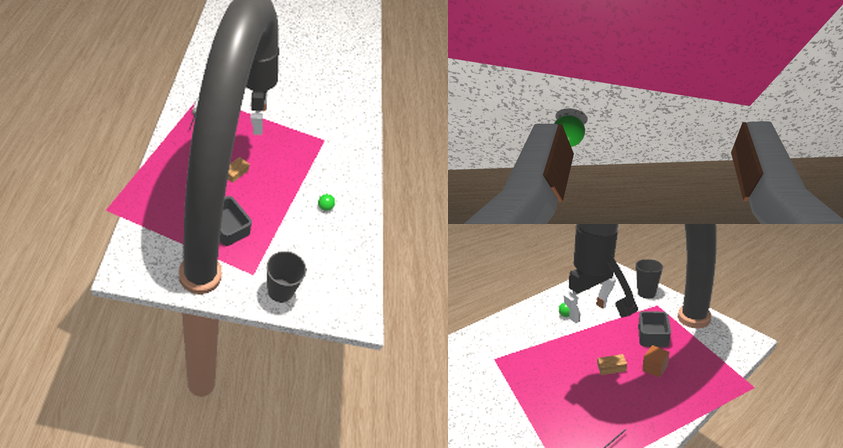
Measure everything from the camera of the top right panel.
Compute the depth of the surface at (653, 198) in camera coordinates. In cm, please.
About 255.3 cm

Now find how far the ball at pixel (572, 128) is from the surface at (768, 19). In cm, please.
About 23.2 cm

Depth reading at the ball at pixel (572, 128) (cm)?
About 30.6 cm

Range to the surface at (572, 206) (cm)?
About 267.8 cm

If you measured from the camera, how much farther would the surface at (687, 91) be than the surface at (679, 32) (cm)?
About 6.4 cm

